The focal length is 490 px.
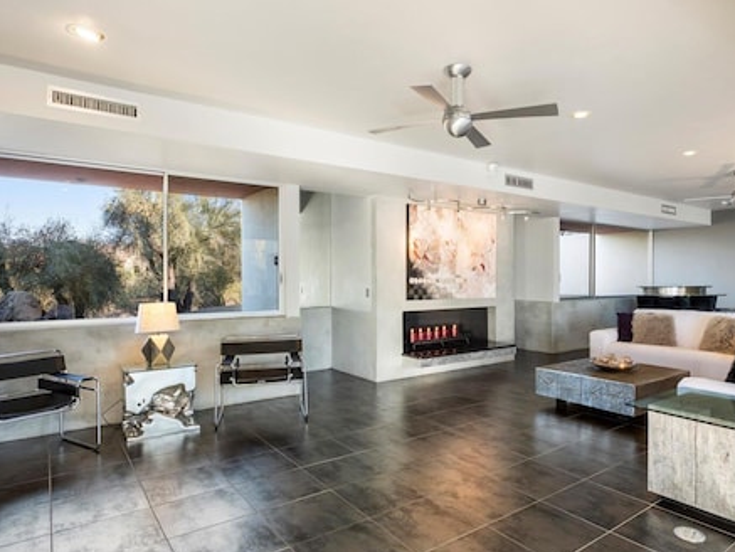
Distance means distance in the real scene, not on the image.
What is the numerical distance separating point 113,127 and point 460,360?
503 cm

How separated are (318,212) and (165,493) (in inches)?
194

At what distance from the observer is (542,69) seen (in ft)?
10.5

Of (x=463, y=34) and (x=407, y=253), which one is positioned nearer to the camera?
(x=463, y=34)

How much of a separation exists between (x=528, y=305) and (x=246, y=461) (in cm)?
624

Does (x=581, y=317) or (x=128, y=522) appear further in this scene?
(x=581, y=317)

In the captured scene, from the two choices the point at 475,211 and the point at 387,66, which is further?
the point at 475,211

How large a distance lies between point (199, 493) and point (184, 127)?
274cm

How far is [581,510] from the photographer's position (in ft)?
9.15

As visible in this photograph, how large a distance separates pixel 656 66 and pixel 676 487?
2.69 m

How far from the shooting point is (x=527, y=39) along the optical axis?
9.19 ft

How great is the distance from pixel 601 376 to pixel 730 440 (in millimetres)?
2030

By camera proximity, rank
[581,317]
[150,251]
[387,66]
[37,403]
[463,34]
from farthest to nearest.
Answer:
[581,317] → [150,251] → [37,403] → [387,66] → [463,34]

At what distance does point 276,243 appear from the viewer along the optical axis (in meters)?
5.97

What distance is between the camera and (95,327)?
16.6 ft

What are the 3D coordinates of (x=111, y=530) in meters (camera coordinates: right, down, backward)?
(-1.39, 1.42, -2.93)

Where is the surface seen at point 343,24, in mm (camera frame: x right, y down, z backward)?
(-115, -1417, -2796)

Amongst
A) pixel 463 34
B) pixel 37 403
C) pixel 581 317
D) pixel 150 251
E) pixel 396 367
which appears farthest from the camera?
pixel 581 317

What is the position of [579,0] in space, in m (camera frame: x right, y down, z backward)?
(1.09, -1.41, -2.38)

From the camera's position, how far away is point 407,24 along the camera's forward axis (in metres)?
2.73

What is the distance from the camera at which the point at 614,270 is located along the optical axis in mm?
10222

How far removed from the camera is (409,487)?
3.26 m

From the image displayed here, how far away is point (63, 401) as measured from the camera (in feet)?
14.0
